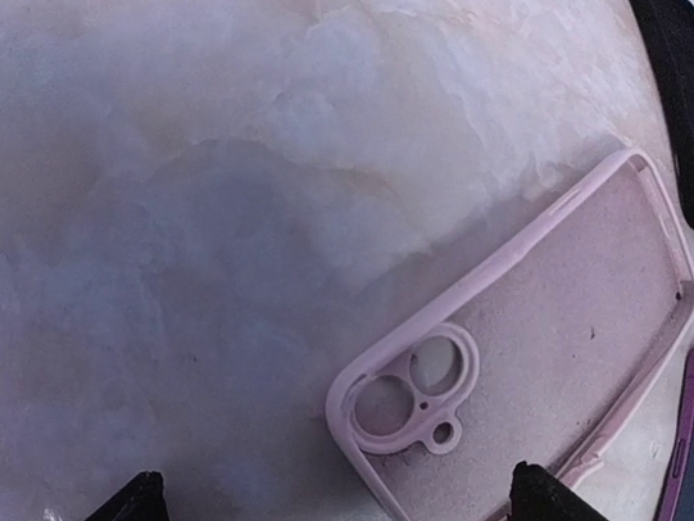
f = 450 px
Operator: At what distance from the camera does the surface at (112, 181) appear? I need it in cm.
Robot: 10.1 centimeters
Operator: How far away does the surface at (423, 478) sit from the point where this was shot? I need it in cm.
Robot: 11.5 centimeters
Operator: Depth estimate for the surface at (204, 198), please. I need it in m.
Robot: 0.107 meters
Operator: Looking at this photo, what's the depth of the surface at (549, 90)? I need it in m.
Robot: 0.148 meters
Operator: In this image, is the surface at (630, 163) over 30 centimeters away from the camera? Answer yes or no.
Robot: no
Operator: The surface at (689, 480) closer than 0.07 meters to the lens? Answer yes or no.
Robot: no
